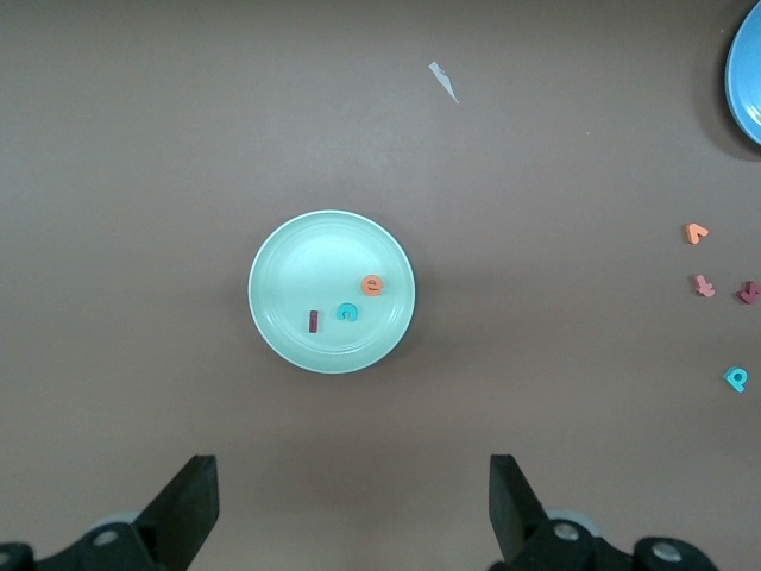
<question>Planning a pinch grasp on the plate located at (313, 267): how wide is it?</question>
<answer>Around 19.7 cm</answer>
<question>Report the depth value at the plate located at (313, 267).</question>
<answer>Around 56.3 cm</answer>
